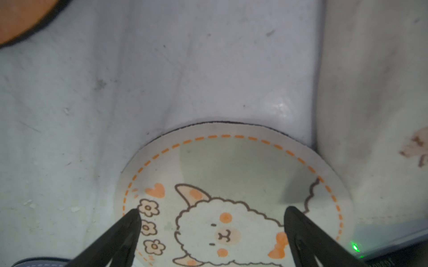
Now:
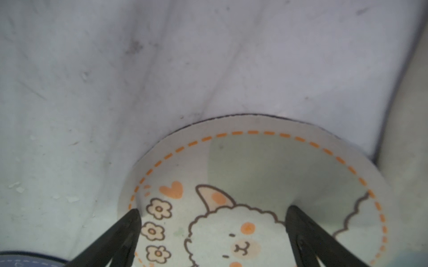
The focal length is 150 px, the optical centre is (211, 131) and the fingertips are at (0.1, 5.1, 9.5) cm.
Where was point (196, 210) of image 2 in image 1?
[179, 206]
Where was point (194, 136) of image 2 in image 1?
[165, 145]
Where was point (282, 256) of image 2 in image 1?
[261, 240]
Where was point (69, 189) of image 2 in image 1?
[71, 201]
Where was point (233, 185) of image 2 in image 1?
[205, 182]
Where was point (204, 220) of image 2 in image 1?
[187, 214]
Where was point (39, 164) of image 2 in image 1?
[44, 184]
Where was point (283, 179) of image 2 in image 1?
[245, 172]
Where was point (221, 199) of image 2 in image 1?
[198, 194]
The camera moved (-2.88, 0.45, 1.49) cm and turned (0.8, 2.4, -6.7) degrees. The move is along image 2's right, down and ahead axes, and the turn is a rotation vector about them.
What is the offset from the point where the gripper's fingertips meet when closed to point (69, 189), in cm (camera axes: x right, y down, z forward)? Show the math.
In image 1: (71, 201)
Lens distortion: small
Without the rotation = (71, 201) rotated by (-0.8, -2.4, 6.7) degrees = (50, 189)
Disparity in x = 50 − 69 = -19 px
Pixels from centre = 50 − 211 = -161 px
Depth = (focal length × move right − pixels from centre × move ahead) ÷ disparity = (150 × (-2.88) − (-161) × 1.49) ÷ (-19) = (-432 − (-239.89)) ÷ (-19) = -192.11 ÷ (-19) = 10.1 cm
Right of the camera ≈ -9.5 cm
Down from the camera ≈ 3.7 cm
From the fingertips = (right, down, depth) − fingertips = (-9.5, 3.7, 10.1) − (0.1, 5.1, 9.5) = (-9.6, -1.4, 0.6) cm
Between the fingers? no
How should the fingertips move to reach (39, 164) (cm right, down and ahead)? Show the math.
In image 1: (44, 184)
Lens distortion: small
Without the rotation = (44, 184) rotated by (-0.8, -2.4, 6.7) degrees = (23, 168)
Disparity in x = 23 − 39 = -16 px
Pixels from centre = 23 − 211 = -188 px
Depth = (focal length × move right − pixels from centre × move ahead) ÷ disparity = (150 × (-2.88) − (-188) × 1.49) ÷ (-16) = (-432 − (-280.12)) ÷ (-16) = -151.88 ÷ (-16) = 9.5 cm
Right of the camera = (x − centre x) × depth ÷ focal length = (39 − 211) × 9.5 ÷ 150 = -10.9 cm
Down from the camera = (y − centre y) × depth ÷ focal length = (164 − 131) × 9.5 ÷ 150 = 2.1 cm
From the fingertips = (right, down, depth) − fingertips = (-10.9, 2.1, 9.5) − (0.1, 5.1, 9.5) = (-11.0, -3.0, 0.0) cm
Between the fingers? no
